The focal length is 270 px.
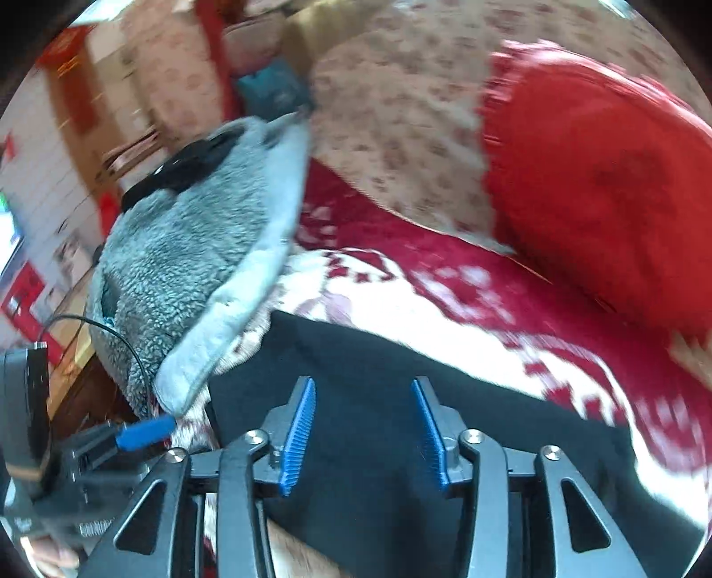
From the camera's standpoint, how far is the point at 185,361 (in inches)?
9.70

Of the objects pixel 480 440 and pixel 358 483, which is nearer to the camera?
pixel 480 440

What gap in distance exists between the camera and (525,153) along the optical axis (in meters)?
0.209

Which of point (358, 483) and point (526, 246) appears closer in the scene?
point (358, 483)

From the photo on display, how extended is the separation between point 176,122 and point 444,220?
1.348 metres

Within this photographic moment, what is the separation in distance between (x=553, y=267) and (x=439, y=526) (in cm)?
28.5

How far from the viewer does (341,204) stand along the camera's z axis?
1.315 ft

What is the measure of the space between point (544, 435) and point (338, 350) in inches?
5.90

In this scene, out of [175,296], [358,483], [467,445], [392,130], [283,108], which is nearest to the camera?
[467,445]

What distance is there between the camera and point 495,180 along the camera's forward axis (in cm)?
26.1

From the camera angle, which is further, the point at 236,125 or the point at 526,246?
the point at 236,125

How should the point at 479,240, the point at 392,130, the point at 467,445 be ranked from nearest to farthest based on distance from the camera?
1. the point at 467,445
2. the point at 479,240
3. the point at 392,130

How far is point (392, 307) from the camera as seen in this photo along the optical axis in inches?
9.86

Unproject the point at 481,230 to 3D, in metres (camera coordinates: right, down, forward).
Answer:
(0.192, -0.132, 0.382)

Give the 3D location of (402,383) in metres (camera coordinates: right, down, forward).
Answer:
(0.028, 0.042, 0.167)

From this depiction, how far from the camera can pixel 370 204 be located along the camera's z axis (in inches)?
15.92

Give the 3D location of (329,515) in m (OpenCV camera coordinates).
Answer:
(-0.016, 0.108, 0.119)

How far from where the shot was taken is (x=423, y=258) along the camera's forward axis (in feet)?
0.987

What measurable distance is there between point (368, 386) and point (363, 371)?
0.037 feet

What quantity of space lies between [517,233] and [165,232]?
0.427m

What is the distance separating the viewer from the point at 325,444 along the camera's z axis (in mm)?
152

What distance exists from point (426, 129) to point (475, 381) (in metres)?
0.430

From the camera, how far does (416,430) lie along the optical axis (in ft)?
0.485
